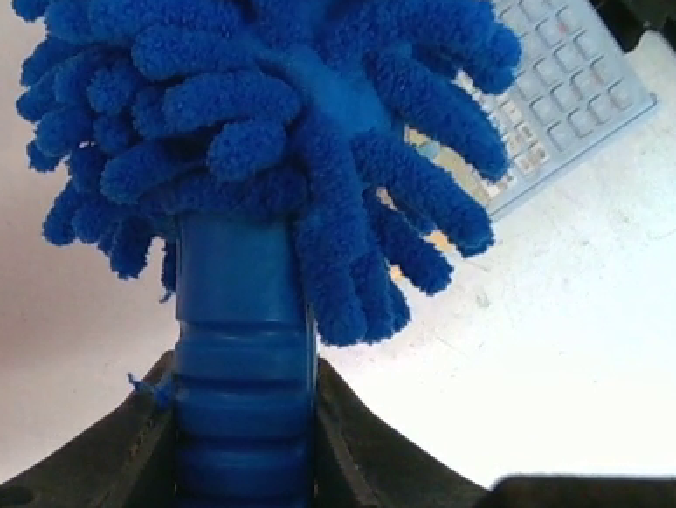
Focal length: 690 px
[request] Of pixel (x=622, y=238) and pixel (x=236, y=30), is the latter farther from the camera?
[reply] no
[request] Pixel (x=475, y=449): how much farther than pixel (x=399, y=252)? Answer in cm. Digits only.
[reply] 19.2
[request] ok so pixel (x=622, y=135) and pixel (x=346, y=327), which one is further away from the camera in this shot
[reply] pixel (x=622, y=135)
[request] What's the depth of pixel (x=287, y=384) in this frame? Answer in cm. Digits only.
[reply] 11.2
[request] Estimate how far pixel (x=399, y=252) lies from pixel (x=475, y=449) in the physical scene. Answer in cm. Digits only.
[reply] 21.7
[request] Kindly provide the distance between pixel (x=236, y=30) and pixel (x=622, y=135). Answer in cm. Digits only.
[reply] 24.9
